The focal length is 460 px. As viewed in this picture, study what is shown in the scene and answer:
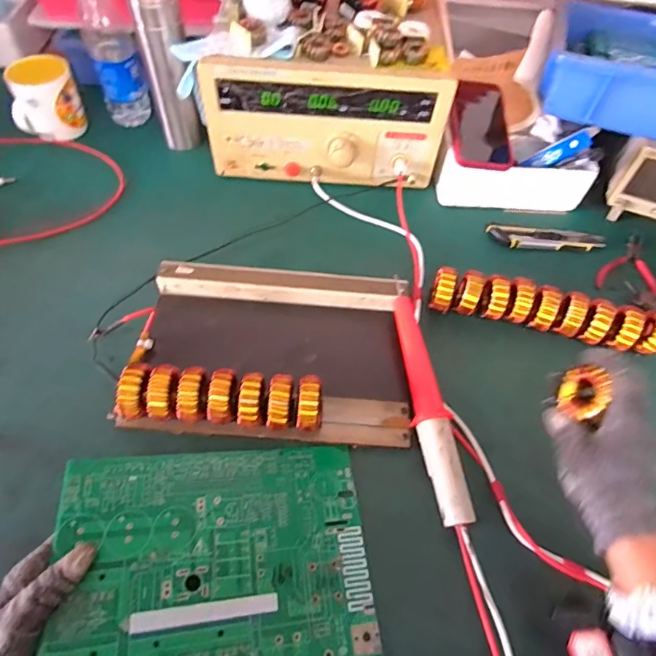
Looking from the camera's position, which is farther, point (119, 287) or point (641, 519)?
point (119, 287)

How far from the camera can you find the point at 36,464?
1.443ft

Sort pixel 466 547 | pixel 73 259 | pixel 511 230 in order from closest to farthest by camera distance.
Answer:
pixel 466 547 → pixel 73 259 → pixel 511 230

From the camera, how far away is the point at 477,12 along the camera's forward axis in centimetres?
77.6

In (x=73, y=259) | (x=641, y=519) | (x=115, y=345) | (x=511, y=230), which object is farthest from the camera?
(x=511, y=230)

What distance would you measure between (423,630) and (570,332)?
355 millimetres

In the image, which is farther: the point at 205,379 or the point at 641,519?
the point at 205,379

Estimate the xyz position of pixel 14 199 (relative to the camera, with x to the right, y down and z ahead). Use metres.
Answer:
(-0.433, -0.178, 0.633)

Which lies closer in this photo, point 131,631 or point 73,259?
point 131,631

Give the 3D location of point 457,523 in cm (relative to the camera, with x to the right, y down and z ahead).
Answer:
(11.7, 17.8, 41.5)

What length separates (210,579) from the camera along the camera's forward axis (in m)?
0.371

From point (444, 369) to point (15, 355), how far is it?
481mm

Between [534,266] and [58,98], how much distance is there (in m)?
0.709

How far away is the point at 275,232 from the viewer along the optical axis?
2.039 ft

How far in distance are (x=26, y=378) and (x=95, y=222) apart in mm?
237

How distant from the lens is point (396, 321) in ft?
1.719

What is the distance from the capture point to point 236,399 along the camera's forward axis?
1.400 feet

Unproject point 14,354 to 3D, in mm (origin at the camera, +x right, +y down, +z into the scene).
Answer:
(-339, 29, 495)

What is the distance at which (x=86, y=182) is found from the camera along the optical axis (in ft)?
2.161

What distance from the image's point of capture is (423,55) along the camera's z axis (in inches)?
22.32

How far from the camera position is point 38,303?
518mm

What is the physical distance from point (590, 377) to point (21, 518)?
0.520 m

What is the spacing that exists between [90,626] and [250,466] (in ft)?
0.540
